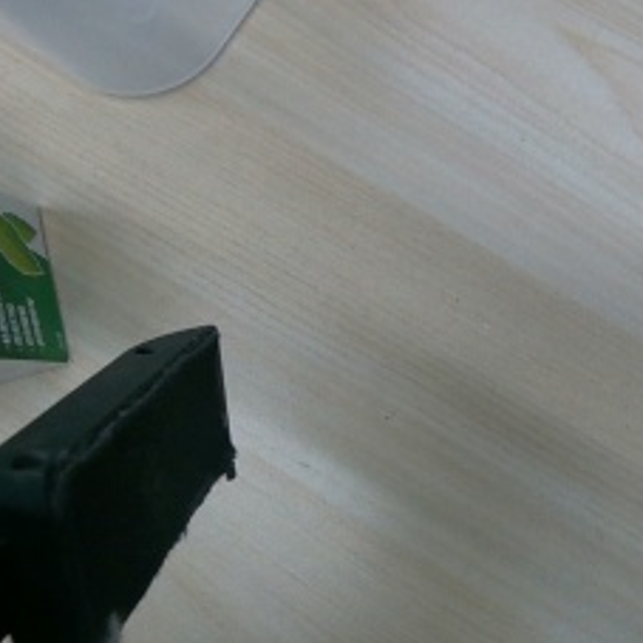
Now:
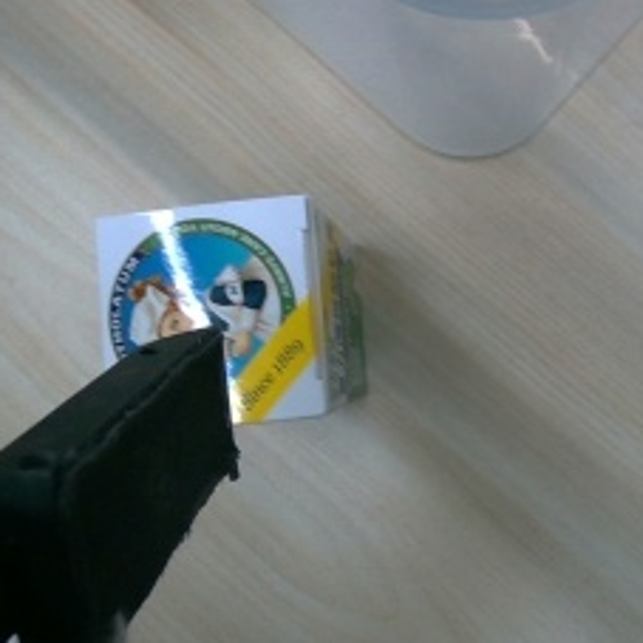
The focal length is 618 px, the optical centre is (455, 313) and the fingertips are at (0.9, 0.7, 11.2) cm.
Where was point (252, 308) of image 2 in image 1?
out of view
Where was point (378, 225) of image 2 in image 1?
[60, 182]
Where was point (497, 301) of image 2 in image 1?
[199, 240]
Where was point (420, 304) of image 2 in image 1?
[116, 256]
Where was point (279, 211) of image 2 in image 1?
out of view
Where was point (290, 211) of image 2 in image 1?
out of view
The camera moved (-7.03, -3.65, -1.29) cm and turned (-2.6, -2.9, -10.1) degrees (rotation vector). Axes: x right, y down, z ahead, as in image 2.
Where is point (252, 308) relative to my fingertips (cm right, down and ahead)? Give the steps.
Same point in image 1: out of view, so can't triangulate
Estimated depth ≈ 12.2 cm
Right of the camera = (x - centre x) · depth / focal length = (252 - 455) · 12.2 / 618 = -4.0 cm
Down from the camera = (y - centre y) · depth / focal length = (308 - 313) · 12.2 / 618 = -0.1 cm
From the fingertips = (right, down, depth) - fingertips = (-4.0, -0.1, 12.2) - (0.9, 0.7, 11.2) = (-4.9, -0.8, 1.0) cm
Between the fingers? maybe
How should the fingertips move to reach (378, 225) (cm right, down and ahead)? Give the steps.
Same point in image 1: (60, 182)
Lens distortion: small
Corrected for the turn = (60, 182) rotated by (2.6, 2.9, 10.1) degrees = (128, 93)
Shift in x = 128 - 378 = -250 px
Pixels from centre = 128 - 455 = -327 px
Depth = (focal length · move right - pixels from centre · move ahead) / shift = (618 · (-7.03) - (-327) · (-1.29)) / (-250) = (-4344.54 - 421.83) / (-250) = -4766.37 / (-250) = 19.1 cm
Right of the camera = (x - centre x) · depth / focal length = (378 - 455) · 19.1 / 618 = -2.4 cm
Down from the camera = (y - centre y) · depth / focal length = (225 - 313) · 19.1 / 618 = -2.7 cm
From the fingertips = (right, down, depth) - fingertips = (-2.4, -2.7, 19.1) - (0.9, 0.7, 11.2) = (-3.3, -3.4, 7.9) cm
Between the fingers? no
